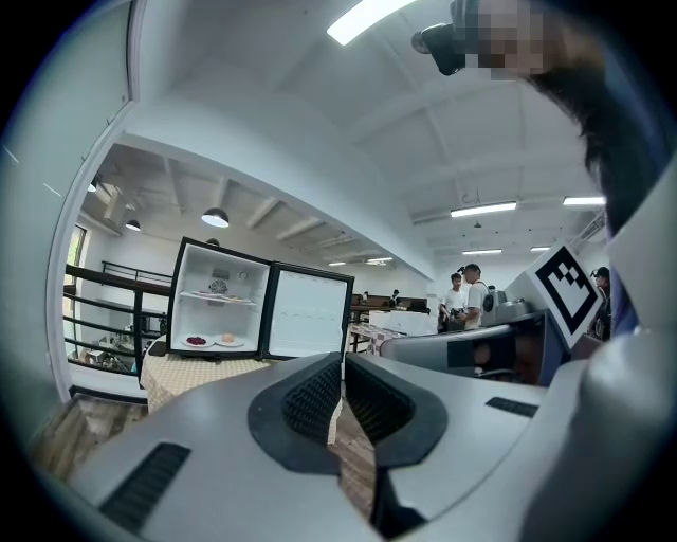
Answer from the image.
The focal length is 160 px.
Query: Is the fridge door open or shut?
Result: The fridge door is open.
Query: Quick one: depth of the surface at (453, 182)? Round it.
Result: approximately 259 centimetres
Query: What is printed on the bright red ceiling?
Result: The ceiling is white, not red.
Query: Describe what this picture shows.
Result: A fisheye view past a gripper's dark jaws shows a small fridge with food inside on a cloth-covered table, in a large white-ceilinged room with people in the background.
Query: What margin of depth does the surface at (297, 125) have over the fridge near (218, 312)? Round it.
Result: approximately 100 centimetres
